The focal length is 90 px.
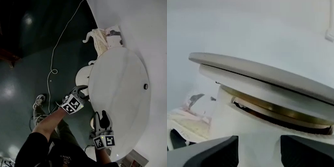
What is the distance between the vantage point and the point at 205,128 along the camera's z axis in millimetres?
470

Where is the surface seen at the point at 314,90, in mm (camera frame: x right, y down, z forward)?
(48, 4, 61)

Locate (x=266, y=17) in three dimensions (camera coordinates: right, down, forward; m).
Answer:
(0.119, -0.547, 0.692)

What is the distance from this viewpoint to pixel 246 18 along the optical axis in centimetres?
71.3

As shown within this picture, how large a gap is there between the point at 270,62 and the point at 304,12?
1.894 feet

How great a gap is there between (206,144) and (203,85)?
0.739 metres

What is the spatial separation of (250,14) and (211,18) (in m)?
0.357

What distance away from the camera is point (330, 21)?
61.7 centimetres

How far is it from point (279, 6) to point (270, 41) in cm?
38.2

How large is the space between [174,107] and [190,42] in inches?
23.99

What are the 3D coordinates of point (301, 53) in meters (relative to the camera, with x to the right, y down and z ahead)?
(0.377, -0.230, 0.637)

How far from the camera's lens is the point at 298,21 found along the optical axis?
0.655 meters

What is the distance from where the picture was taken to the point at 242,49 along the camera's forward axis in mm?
698

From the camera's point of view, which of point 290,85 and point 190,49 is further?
point 190,49

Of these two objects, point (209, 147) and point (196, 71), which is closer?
point (209, 147)

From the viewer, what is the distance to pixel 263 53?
67.4 centimetres

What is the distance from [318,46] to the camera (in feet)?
2.038

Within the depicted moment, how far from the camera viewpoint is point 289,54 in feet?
2.129

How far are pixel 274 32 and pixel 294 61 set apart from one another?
27.3 centimetres

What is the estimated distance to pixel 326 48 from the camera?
611 millimetres

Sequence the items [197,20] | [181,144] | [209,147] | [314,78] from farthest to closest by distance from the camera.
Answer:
[197,20], [181,144], [314,78], [209,147]

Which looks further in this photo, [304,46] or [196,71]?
[196,71]

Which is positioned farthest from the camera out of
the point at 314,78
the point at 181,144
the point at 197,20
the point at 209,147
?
the point at 197,20
